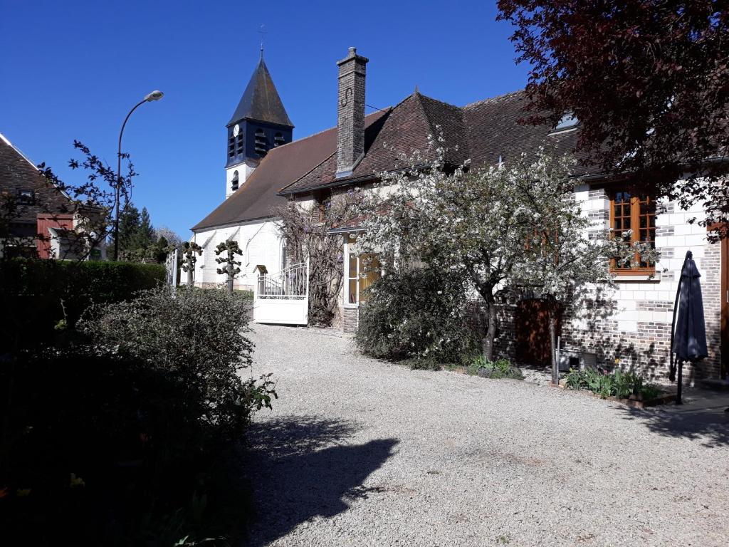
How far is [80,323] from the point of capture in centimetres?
520

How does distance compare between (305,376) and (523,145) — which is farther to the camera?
(523,145)

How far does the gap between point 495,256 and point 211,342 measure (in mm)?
6129

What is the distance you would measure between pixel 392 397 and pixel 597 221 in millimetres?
6136

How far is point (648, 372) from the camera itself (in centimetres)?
1059

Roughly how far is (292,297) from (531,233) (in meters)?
9.22

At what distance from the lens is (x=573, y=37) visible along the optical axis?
450 cm

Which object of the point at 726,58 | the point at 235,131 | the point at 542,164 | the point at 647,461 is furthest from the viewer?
the point at 235,131

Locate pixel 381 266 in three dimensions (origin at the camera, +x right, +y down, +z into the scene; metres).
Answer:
(0.34, -0.14, 11.53)

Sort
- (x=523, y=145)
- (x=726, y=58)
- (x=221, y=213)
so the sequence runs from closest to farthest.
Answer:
1. (x=726, y=58)
2. (x=523, y=145)
3. (x=221, y=213)

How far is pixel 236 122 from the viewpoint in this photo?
37875 millimetres

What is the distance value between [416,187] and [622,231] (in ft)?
12.5

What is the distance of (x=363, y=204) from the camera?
1117 centimetres

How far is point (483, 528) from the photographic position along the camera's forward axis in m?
3.86

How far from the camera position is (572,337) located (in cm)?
1167

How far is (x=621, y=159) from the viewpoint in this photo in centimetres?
556

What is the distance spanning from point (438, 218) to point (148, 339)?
6.23m

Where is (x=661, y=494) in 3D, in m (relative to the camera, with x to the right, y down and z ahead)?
(2.40, 1.78, 4.53)

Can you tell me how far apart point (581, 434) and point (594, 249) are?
12.7ft

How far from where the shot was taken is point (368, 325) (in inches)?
447

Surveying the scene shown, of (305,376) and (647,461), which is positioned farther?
(305,376)

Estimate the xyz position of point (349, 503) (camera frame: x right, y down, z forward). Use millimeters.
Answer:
(-114, 1717, 4199)

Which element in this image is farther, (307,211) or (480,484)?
(307,211)
